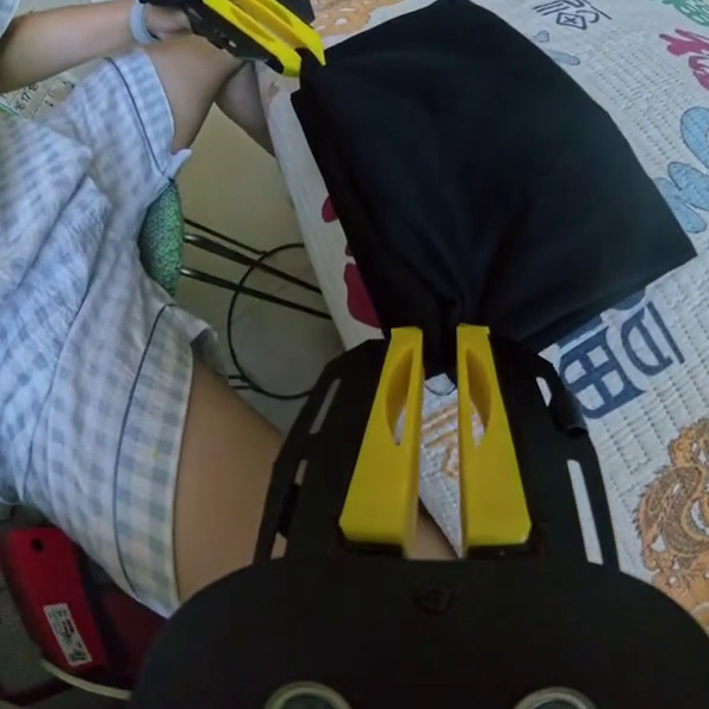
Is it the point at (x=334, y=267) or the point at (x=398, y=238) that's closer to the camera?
The point at (x=398, y=238)
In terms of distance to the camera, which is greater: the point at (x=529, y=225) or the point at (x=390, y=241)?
The point at (x=390, y=241)
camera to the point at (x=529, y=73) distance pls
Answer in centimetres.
Approx. 17.2 cm
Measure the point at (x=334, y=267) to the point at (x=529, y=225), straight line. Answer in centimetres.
Approx. 14.1 cm
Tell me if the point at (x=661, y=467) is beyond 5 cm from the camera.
Yes
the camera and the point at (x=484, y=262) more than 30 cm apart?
No
